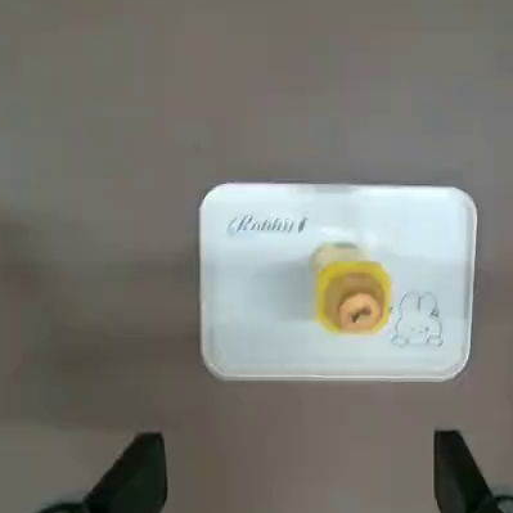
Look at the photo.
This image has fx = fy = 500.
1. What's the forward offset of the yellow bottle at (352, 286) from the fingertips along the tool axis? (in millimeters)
~220 mm
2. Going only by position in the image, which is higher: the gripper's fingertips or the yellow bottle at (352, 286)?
the yellow bottle at (352, 286)
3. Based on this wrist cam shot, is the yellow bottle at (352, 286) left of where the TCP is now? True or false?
false
